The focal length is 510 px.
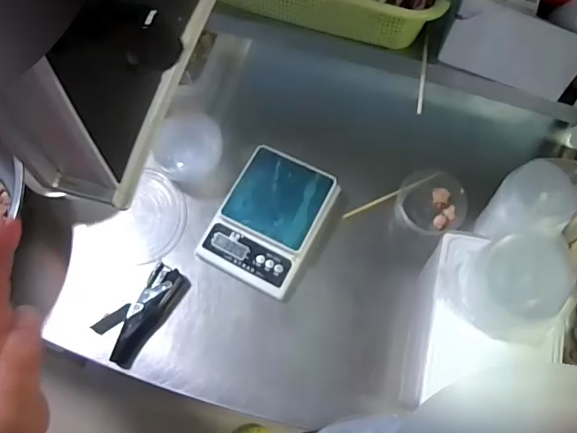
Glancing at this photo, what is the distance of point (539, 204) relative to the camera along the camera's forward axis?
58.4 centimetres

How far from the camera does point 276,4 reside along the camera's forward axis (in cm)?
59.1

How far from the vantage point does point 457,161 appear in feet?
2.926

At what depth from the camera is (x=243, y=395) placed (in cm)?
69.6

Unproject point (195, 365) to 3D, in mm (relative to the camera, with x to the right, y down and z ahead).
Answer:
(-139, 220, 715)

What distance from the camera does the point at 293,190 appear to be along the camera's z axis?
2.550 feet

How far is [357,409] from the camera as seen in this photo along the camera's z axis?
0.700m

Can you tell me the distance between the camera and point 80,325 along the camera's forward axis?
2.373 feet

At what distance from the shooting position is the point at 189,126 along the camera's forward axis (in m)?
0.817

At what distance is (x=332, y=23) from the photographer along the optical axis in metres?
0.586
